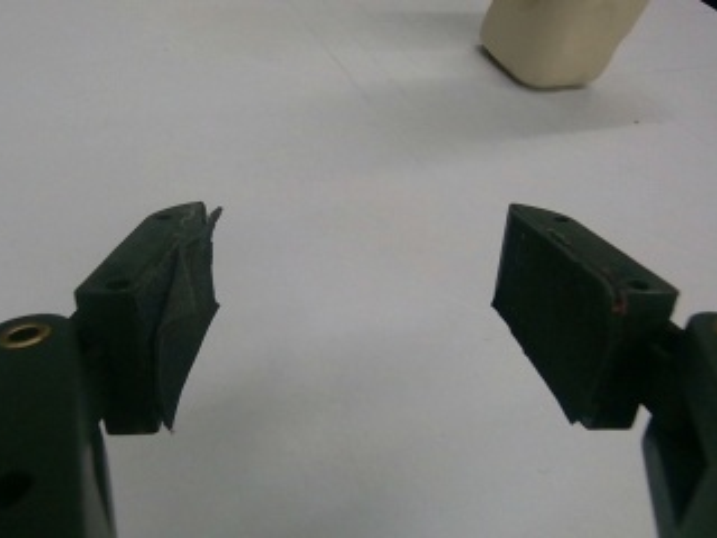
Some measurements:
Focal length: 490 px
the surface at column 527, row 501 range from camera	16.9 cm
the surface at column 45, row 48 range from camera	27.7 cm
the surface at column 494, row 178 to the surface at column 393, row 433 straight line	17.2 cm
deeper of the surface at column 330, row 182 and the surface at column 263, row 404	the surface at column 330, row 182
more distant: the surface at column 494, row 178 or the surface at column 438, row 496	the surface at column 494, row 178
